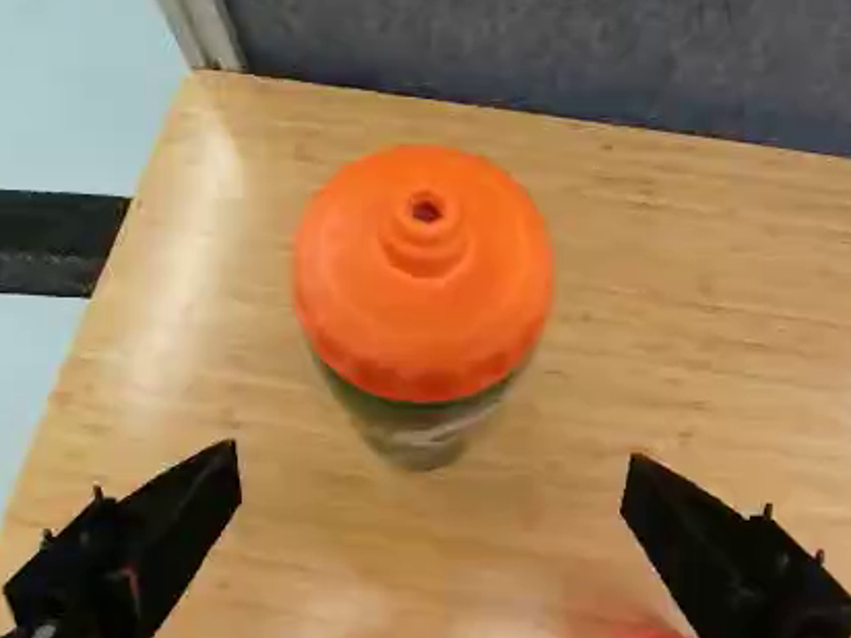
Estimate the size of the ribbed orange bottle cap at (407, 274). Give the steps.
Actual size ≈ 6.4 cm
Edges: (294, 274), (552, 274)
Size in pixels = 552 − 294 = 258 px
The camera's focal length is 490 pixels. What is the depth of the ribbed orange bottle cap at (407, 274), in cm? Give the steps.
Distance = focal length × actual size / size in pixels = 490 × 6.4 / 258 = 12.2 cm
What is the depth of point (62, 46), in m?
1.362
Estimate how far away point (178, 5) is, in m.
0.367
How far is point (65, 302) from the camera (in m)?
1.118
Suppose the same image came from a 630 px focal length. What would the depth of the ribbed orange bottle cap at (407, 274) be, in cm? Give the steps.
Distance = focal length × actual size / size in pixels = 630 × 6.4 / 258 = 15.6 cm
